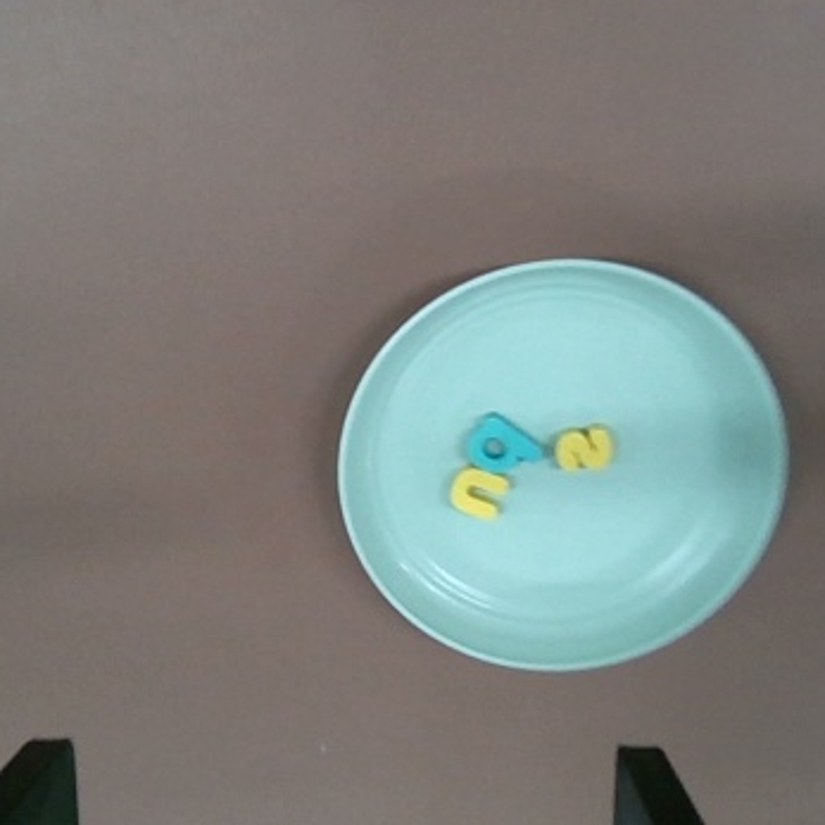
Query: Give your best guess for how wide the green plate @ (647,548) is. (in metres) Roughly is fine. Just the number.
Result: 0.20
